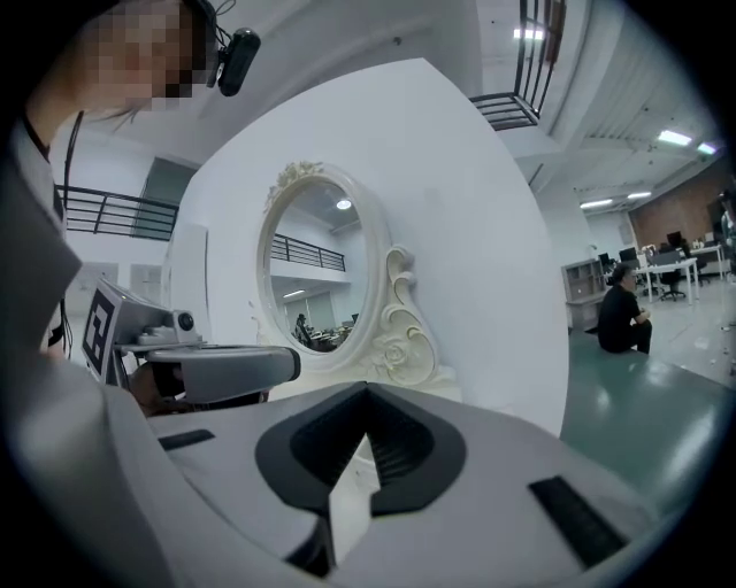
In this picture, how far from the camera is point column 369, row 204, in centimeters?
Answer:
approximately 39.2cm
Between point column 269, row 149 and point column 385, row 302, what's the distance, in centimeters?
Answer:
approximately 95.7cm
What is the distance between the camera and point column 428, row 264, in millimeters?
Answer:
approximately 377mm
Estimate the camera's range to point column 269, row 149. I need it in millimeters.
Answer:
approximately 650mm
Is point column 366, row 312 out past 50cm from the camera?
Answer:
no
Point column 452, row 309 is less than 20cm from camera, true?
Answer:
no
